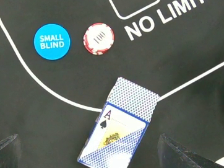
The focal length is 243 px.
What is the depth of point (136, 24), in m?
0.351
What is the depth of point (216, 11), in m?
0.358
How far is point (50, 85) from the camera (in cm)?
34.4
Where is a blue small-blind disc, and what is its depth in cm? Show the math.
Position in the image: (52, 41)
Opposite edges: (39, 29), (65, 54)
Size in the image = sqrt((65 - 39)^2 + (54 - 29)^2) = 36 px
Actual size ≈ 5.1 cm
Depth = focal length * actual size / size in the image = 243 * 5.1 / 36 = 34.4 cm
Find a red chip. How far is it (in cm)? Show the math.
Position in the image: (98, 38)
Opposite edges: (87, 50), (109, 27)
Size in the image = sqrt((109 - 87)^2 + (50 - 27)^2) = 32 px
Actual size ≈ 4.5 cm
Depth = focal length * actual size / size in the image = 243 * 4.5 / 32 = 34.2 cm
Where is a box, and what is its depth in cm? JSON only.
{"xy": [118, 129], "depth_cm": 33.0}
